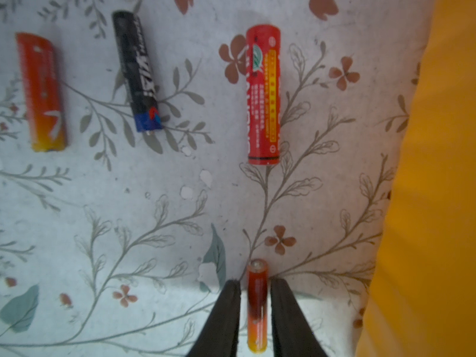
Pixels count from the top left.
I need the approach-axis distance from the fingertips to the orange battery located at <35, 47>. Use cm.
3.1
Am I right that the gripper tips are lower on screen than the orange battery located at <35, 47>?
yes
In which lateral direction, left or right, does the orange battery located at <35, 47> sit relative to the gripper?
left
